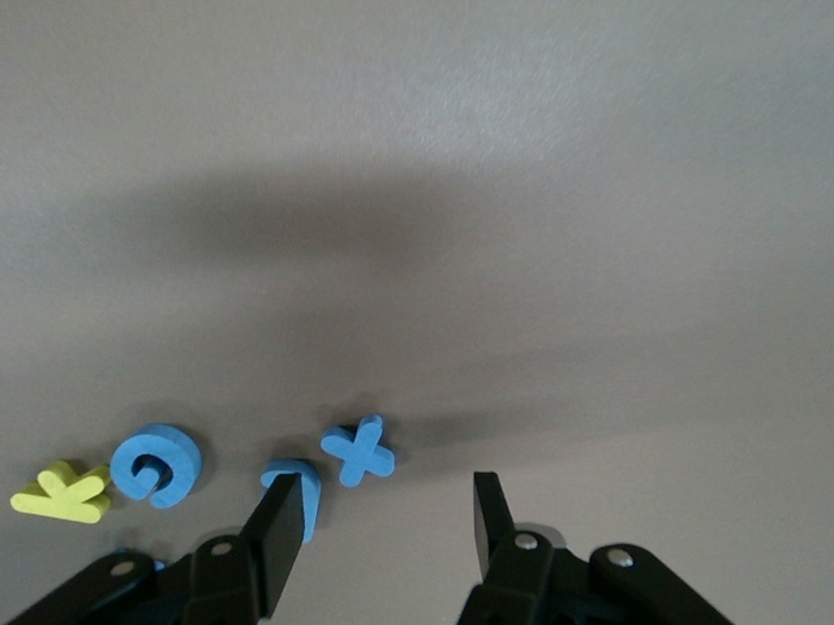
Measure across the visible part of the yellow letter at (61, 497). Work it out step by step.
Real span: about 2.3 cm
Opposite edges: (59, 519), (65, 461)
Span in pixels = sqrt((65 - 59)^2 + (519 - 461)^2) = 58 px
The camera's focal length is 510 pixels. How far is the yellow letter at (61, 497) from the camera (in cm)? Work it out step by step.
Distance from the camera = focal length * real span / span in pixels = 510 * 2.3 / 58 = 20.2 cm
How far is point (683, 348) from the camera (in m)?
0.195
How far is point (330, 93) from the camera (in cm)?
16.4
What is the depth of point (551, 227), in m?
0.180
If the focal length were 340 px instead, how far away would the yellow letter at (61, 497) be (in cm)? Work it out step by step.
Distance from the camera = focal length * real span / span in pixels = 340 * 2.3 / 58 = 13.5 cm
